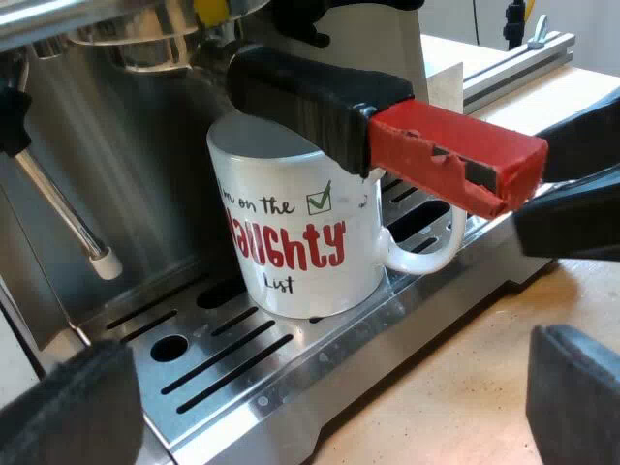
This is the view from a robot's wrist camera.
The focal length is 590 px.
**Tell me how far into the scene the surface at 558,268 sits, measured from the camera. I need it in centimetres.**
40 cm

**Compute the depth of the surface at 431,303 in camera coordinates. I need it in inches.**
13 in

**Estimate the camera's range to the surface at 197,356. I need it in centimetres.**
30 cm

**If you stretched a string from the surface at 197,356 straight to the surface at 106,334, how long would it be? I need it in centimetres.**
6 cm

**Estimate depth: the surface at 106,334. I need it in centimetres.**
32 cm

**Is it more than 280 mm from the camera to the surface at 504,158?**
no

